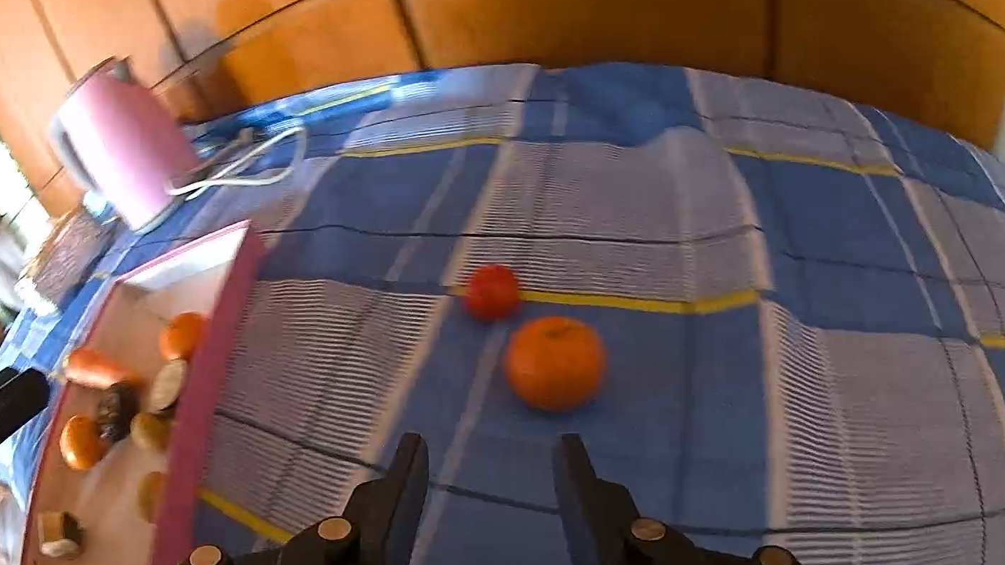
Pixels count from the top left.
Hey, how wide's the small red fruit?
30 mm

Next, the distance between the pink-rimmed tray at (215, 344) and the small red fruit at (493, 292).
175 mm

